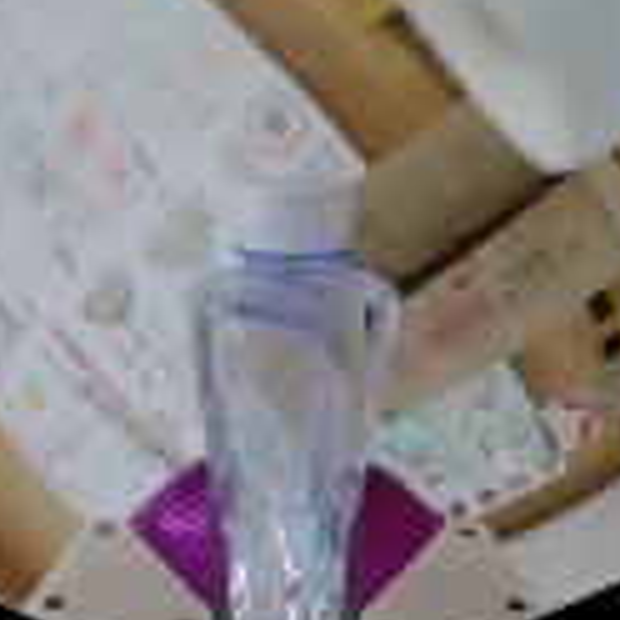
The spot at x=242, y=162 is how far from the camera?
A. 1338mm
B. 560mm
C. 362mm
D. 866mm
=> B. 560mm
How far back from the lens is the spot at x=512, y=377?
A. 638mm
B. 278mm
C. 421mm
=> A. 638mm
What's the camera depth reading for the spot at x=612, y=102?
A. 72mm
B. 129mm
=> A. 72mm
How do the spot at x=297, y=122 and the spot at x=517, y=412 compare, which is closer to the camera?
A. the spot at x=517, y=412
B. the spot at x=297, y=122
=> B. the spot at x=297, y=122
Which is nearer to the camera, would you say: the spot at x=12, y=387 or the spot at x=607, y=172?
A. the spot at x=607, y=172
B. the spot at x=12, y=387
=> A. the spot at x=607, y=172
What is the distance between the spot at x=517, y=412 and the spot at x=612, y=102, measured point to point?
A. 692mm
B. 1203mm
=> A. 692mm
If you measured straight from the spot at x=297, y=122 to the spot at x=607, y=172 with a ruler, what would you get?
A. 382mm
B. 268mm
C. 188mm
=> A. 382mm
